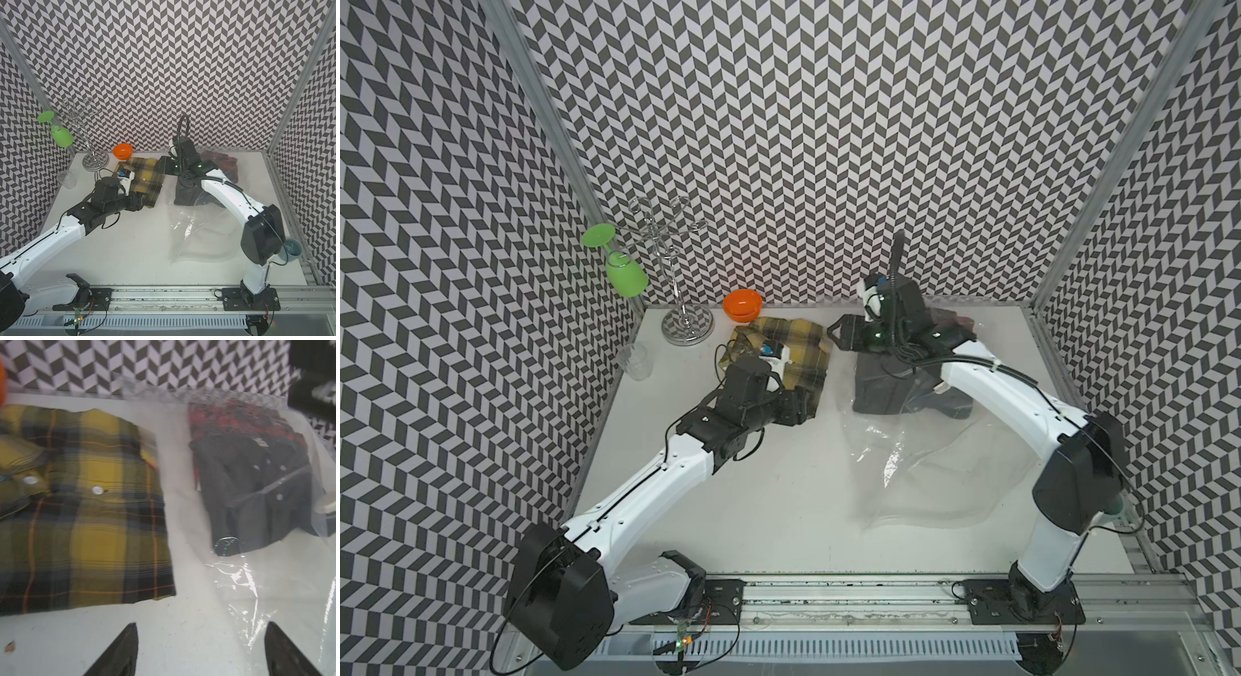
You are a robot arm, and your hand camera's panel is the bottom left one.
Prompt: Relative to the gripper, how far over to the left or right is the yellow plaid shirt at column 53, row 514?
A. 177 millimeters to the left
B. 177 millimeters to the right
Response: A

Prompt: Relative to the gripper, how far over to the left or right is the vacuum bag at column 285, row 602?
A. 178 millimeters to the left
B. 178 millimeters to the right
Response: B

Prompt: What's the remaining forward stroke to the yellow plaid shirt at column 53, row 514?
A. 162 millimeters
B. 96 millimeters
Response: A

